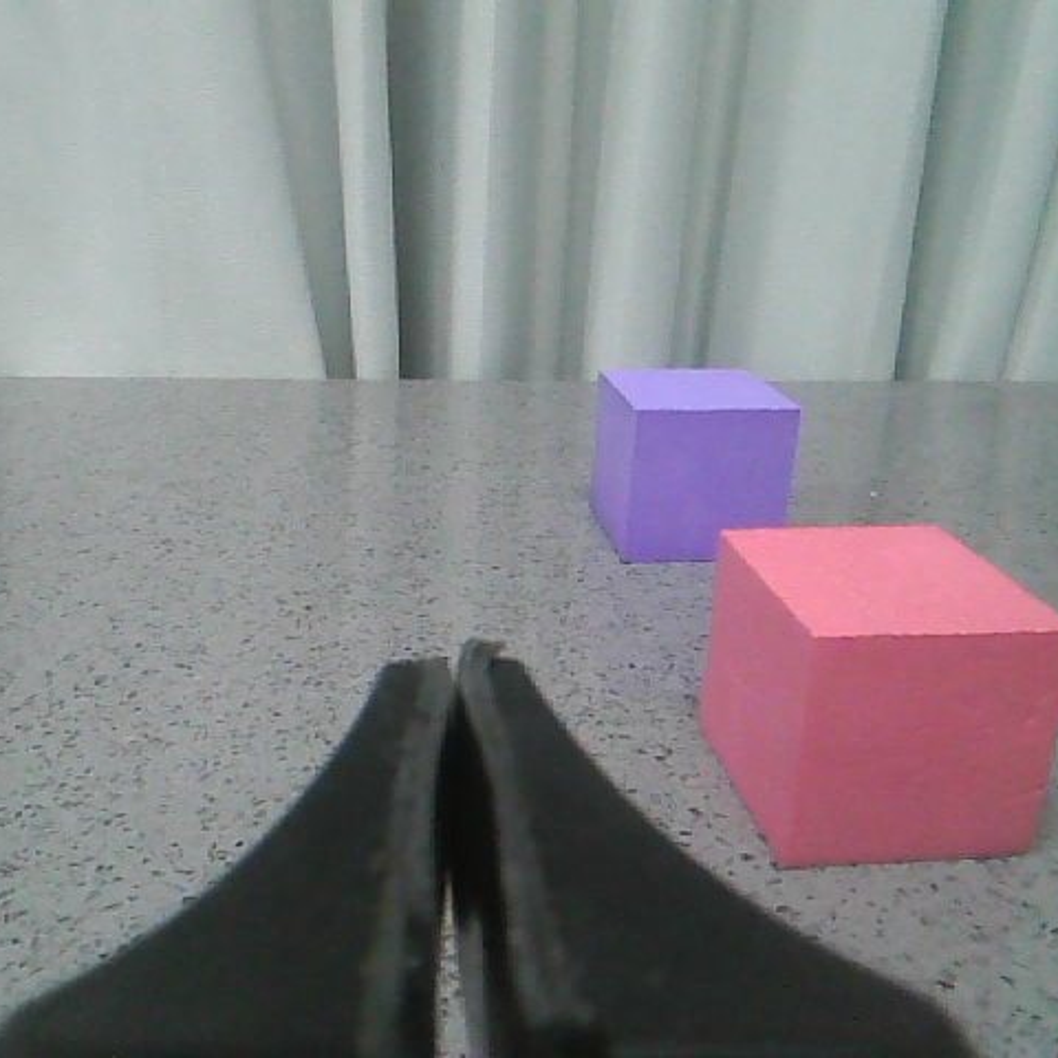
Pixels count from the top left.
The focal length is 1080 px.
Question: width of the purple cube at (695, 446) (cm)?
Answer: 7.6

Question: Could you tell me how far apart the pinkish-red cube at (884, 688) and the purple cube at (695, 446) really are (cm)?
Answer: 16.7

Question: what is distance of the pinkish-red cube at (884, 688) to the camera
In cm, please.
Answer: 23.3

